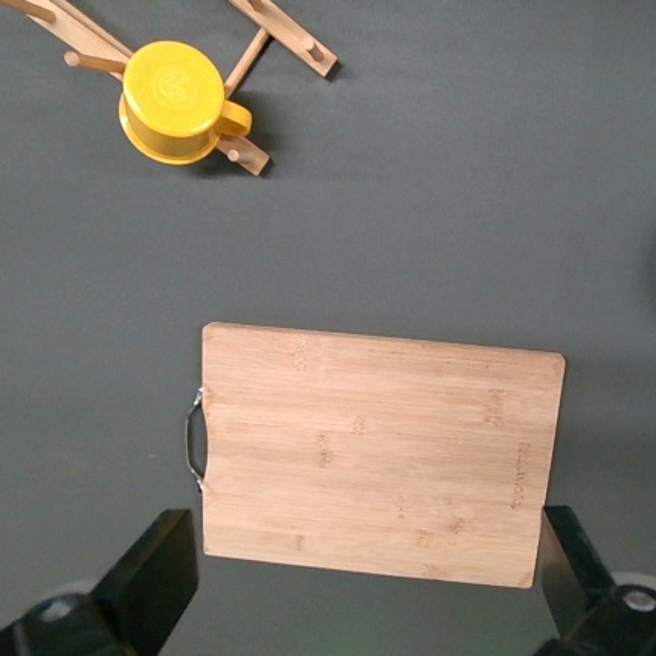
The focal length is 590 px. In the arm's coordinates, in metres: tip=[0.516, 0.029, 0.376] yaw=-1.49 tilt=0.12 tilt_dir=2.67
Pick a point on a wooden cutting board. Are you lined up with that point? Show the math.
Wooden cutting board: pixel (366, 453)
Going straight down, the gripper lands at: (422, 312)
Offset right in the picture: about -0.053 m
Offset up in the picture: about -0.133 m
Picture right, in the arm's axes = (cos(yaw), sin(yaw)) = (cos(-1.49), sin(-1.49)) = (0.081, -0.997)
Picture up, in the arm's axes = (-sin(yaw), cos(yaw)) = (0.997, 0.081)
Move = offset right * picture right + offset up * picture up = -0.053 * (0.081, -0.997) + (-0.133) * (0.997, 0.081) = (-0.137, 0.042) m
New position = tip + move = (0.516, 0.029) + (-0.137, 0.042) = (0.379, 0.071) m
Length of the move = sqrt((-0.137)^2 + 0.042^2) = 0.143 m
Lined up (within 0.02 m)? 0.143 >= 0.02, so no
